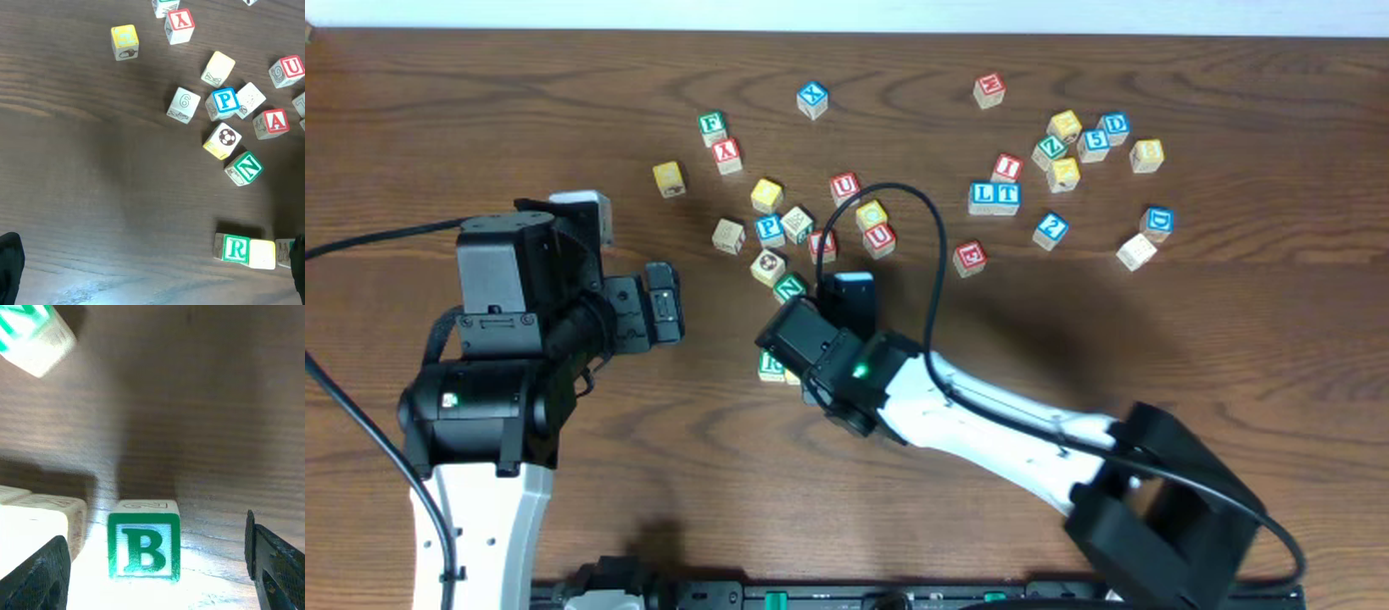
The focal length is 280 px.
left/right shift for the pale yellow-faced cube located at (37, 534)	left: 48 mm
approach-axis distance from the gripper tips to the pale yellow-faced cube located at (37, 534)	18 mm
